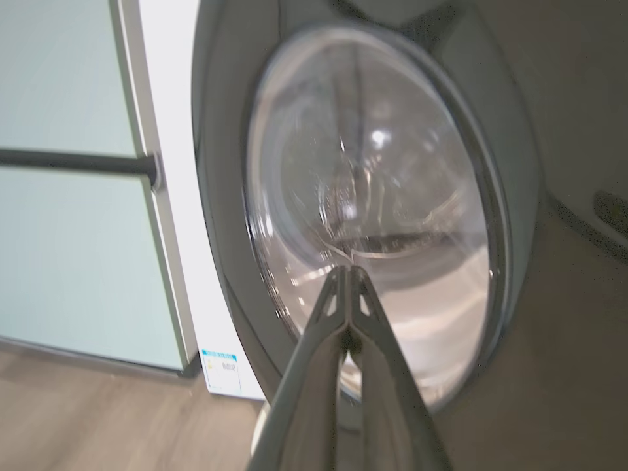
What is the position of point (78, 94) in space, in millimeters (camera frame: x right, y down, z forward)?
(-301, -181, 429)

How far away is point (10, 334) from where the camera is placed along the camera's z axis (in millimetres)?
710

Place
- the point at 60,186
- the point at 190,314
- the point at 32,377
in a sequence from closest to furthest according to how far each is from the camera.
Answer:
the point at 60,186 → the point at 190,314 → the point at 32,377

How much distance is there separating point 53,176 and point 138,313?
25.8 cm

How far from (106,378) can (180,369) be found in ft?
0.70

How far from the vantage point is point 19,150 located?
0.49 m

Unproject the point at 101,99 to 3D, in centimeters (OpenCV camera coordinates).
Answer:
(-27.1, -17.4, 42.7)

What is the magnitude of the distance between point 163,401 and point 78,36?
25.87 inches

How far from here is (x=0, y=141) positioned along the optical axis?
0.49 meters

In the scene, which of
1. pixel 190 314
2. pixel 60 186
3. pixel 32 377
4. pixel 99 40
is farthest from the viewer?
pixel 32 377

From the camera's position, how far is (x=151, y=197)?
487mm

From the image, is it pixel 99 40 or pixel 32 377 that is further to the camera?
pixel 32 377

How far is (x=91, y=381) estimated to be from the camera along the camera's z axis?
755mm

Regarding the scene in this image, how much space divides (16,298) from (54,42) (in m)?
0.49

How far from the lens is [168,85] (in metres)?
0.40

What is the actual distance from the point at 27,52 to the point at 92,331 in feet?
1.56

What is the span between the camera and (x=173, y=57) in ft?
1.27

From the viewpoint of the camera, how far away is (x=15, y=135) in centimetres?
47.6

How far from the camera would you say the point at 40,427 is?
0.65 m

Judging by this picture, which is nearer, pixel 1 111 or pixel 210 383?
pixel 1 111

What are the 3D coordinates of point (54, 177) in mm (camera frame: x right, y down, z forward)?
(-377, -85, 495)

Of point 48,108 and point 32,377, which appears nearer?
point 48,108

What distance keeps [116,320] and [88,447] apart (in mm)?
241
